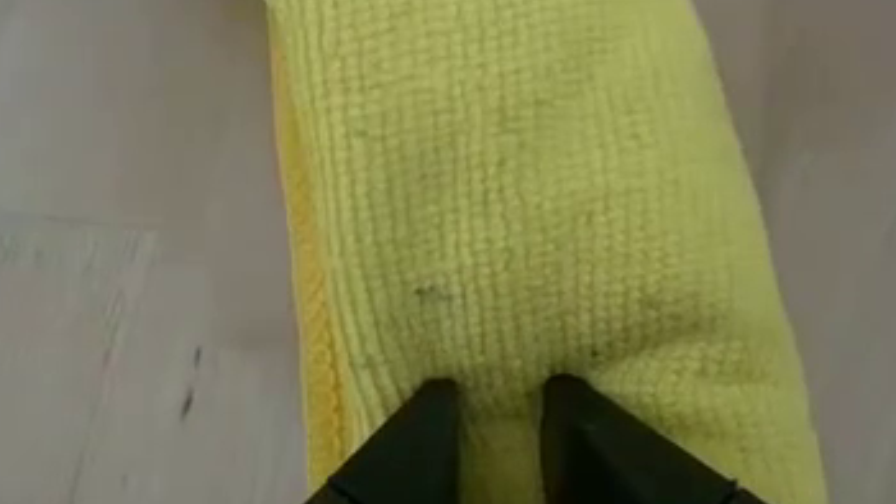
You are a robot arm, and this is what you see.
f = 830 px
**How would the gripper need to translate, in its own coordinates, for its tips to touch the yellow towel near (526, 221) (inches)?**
For the tool tip to get to the yellow towel, move it 0.1in to the right, 1.2in up and 0.1in back.

